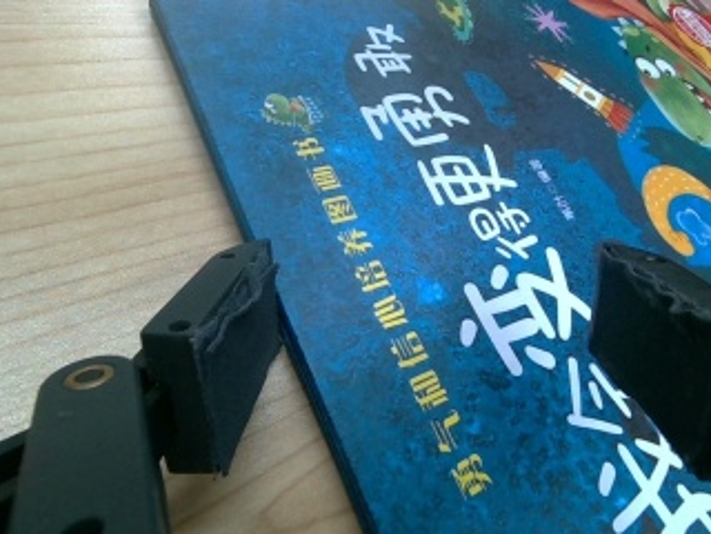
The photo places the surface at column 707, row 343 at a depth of 6.3 cm.
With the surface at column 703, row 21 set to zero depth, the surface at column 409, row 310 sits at -14.3 cm.
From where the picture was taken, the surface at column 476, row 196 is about 12.0 cm away.
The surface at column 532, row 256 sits 11.4 cm from the camera.
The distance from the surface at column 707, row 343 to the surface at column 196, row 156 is 11.0 cm.
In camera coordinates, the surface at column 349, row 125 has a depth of 12.0 cm.
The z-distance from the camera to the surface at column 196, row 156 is 11.9 cm.
